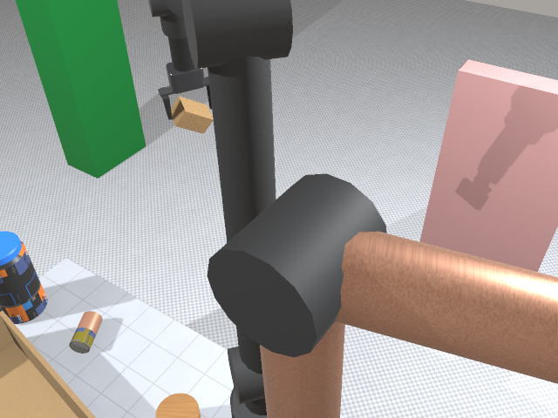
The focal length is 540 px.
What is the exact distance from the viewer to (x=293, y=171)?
8.200 feet

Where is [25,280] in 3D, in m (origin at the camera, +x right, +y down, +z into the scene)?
(-0.411, 0.117, 0.872)

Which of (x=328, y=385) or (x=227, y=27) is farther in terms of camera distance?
(x=227, y=27)

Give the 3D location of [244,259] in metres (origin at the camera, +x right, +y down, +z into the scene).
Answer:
(-0.019, 0.028, 0.297)

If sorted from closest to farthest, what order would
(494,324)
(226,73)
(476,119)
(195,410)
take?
(494,324) < (226,73) < (195,410) < (476,119)

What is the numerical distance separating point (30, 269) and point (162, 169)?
167.4 cm

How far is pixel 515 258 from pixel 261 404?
120.8 cm

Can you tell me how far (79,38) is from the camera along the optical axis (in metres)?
2.117

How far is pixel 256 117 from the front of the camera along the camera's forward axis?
1.583ft

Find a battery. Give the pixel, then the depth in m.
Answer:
[85, 332], 0.864 m

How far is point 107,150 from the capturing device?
2.455 meters

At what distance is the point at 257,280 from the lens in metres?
0.301

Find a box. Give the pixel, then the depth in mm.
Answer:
[191, 115], 1020 mm

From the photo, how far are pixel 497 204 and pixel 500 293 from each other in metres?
1.398

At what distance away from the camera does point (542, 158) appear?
56.68 inches

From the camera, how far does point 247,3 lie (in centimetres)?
42.2

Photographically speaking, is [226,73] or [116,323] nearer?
[226,73]

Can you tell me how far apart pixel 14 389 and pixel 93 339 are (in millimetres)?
132

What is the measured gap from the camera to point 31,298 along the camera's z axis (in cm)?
89.6
